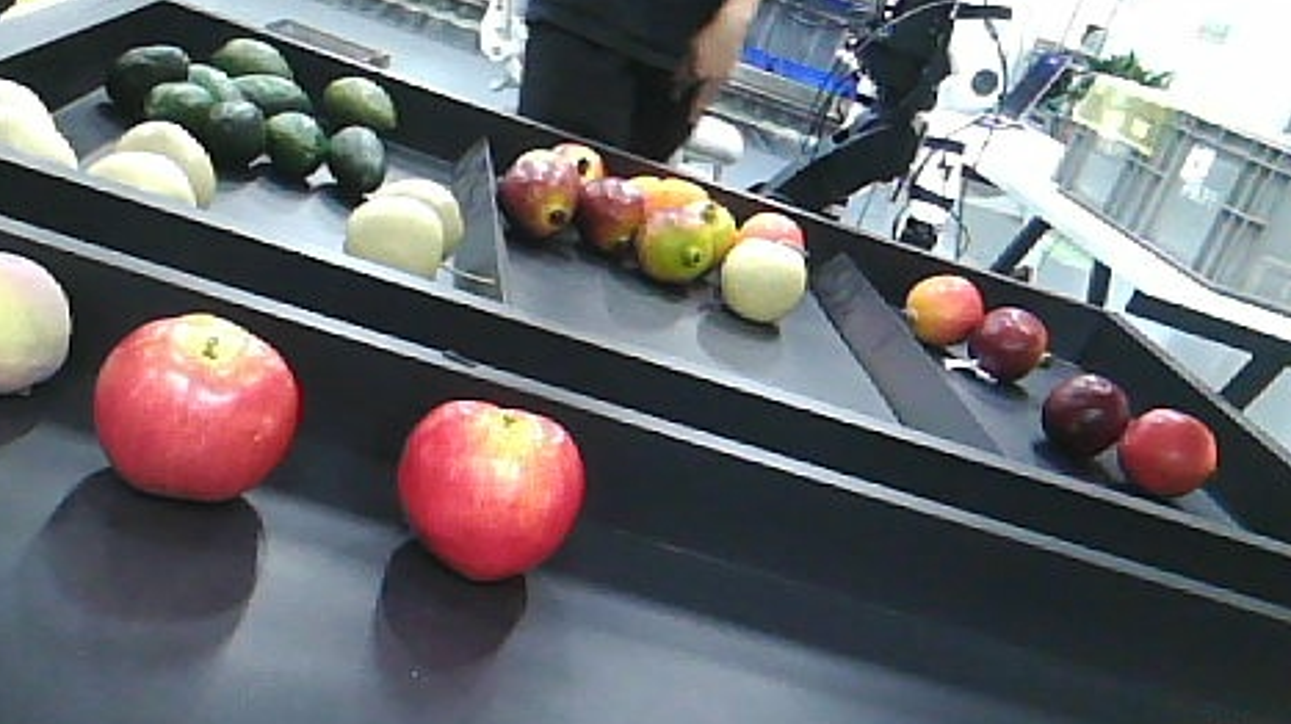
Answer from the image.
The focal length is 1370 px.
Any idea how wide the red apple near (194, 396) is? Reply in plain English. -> About 3.9 in across.
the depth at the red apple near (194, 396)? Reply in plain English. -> It's roughly 26.0 in from the lens.
